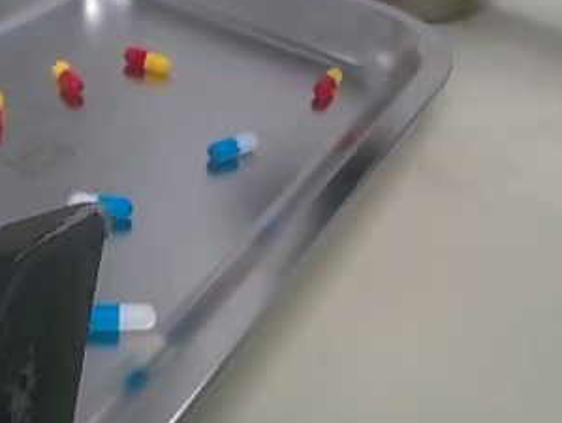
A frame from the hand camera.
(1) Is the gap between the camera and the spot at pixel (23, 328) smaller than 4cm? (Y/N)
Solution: N.
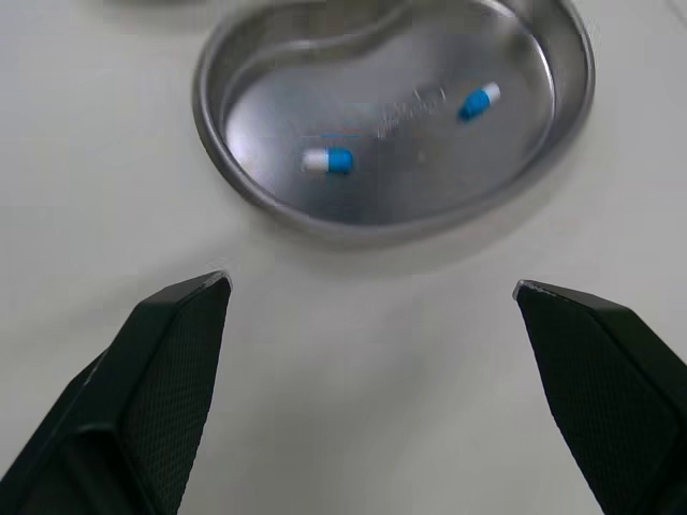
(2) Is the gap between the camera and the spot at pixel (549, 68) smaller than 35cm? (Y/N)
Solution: Y.
